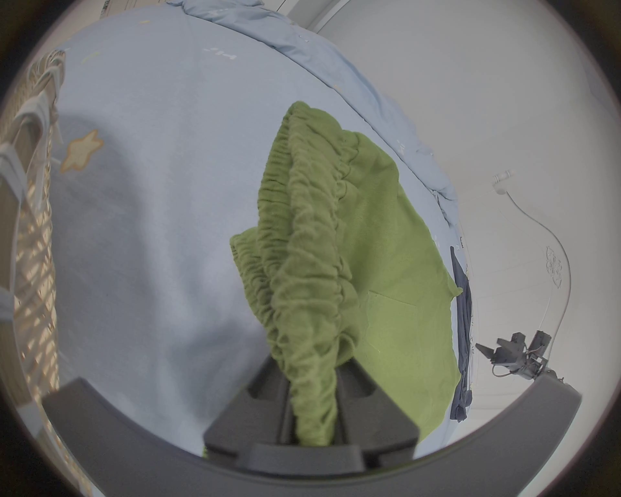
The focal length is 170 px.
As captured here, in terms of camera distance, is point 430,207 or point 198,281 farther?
point 430,207

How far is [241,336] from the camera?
8.1 centimetres

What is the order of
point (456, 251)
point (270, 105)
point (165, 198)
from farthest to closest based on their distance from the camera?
point (456, 251), point (270, 105), point (165, 198)

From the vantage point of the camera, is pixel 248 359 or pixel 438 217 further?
pixel 438 217

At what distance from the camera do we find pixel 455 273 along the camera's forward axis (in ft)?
1.579

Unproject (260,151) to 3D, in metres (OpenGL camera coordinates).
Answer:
(-0.041, 0.080, -0.123)

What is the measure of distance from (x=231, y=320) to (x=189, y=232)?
0.053 m

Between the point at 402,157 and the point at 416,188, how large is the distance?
102 mm

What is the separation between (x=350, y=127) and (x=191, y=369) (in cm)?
37.0

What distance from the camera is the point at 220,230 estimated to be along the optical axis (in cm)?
9.0

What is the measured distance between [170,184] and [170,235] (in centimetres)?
3.2

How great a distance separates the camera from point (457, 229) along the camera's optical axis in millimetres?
882

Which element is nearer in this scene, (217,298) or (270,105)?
(217,298)

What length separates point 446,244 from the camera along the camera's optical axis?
51.0 cm

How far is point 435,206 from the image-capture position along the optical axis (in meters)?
0.575

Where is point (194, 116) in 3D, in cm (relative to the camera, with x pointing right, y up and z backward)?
(-9.2, 10.4, -9.3)

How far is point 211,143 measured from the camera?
0.098 metres

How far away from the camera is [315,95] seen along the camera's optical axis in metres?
0.228

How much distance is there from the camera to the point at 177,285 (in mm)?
69

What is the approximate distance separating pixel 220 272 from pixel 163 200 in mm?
53

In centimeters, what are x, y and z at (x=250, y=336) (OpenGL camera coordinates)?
(-3.4, -4.9, -8.4)

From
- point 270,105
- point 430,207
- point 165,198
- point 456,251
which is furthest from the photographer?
point 456,251

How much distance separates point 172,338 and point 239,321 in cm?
3.6
